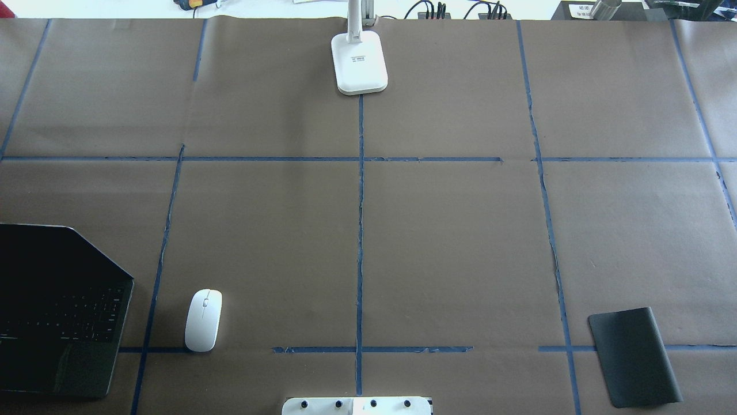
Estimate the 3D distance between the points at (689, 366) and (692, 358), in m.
0.02
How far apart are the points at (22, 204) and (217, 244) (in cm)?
43.4
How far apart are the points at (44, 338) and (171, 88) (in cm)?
59.0
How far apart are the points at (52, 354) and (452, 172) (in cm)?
86.1
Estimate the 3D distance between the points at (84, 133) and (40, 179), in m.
0.14
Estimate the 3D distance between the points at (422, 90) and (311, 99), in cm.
27.0
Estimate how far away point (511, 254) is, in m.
0.82
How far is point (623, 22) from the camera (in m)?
1.05
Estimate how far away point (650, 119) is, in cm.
94.0
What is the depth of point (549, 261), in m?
0.82
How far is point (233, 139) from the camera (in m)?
0.92
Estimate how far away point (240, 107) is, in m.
0.94
